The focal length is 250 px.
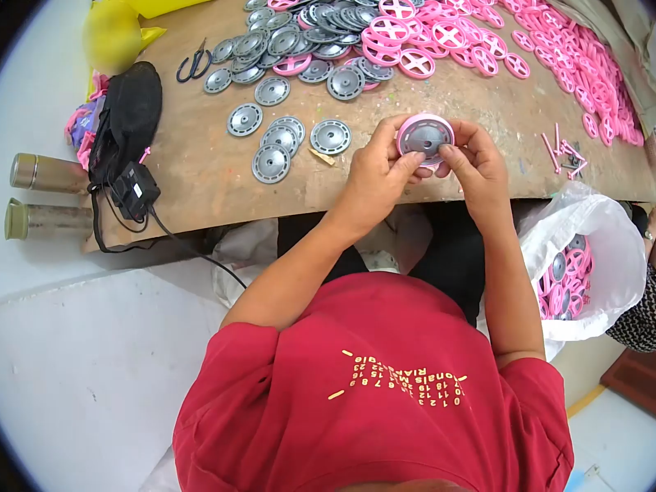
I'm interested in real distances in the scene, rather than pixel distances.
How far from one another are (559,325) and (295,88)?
24.51 inches

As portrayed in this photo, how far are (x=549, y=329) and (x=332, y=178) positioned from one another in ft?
1.536

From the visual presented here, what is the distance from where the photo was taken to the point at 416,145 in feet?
0.809

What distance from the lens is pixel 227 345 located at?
0.244 meters

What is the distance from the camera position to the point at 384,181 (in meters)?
0.230

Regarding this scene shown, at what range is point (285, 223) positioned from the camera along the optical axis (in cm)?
50.1

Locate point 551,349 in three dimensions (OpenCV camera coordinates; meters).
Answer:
(0.464, 0.219, 0.337)

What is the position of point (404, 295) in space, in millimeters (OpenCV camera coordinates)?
(117, 76, 369)

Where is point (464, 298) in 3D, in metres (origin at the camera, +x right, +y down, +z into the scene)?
(0.322, 0.125, 0.524)

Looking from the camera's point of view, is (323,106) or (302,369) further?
(323,106)

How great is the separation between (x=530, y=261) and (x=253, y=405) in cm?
38.9

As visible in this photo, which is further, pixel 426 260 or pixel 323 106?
pixel 426 260

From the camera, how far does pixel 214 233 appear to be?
1.015 meters

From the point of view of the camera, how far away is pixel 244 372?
0.651ft

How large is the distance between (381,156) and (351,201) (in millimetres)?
54

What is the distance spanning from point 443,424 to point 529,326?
193 millimetres

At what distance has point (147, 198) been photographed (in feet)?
1.105

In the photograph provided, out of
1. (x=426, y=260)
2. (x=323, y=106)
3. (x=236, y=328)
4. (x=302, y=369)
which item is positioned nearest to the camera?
(x=302, y=369)

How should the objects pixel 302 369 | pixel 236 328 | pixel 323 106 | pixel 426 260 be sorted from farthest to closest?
pixel 426 260, pixel 323 106, pixel 236 328, pixel 302 369

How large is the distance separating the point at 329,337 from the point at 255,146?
286 mm

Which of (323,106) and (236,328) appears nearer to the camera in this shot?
(236,328)

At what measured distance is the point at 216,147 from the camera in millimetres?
351

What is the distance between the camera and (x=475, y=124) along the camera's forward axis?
20.7cm
